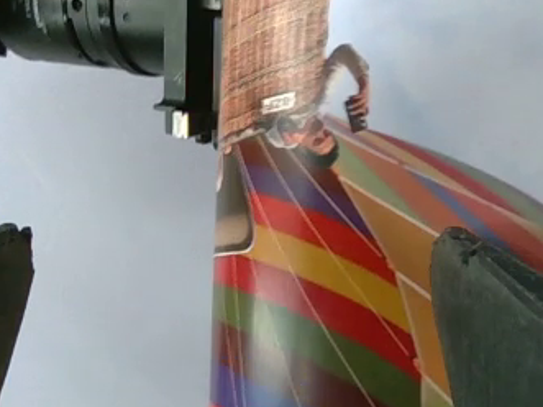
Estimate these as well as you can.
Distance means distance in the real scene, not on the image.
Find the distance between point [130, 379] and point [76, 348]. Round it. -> 0.06 m
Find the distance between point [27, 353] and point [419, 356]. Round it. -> 0.55 m
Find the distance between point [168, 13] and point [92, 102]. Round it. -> 0.32 m
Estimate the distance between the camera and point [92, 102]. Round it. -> 0.55 m
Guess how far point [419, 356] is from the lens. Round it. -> 0.17 m
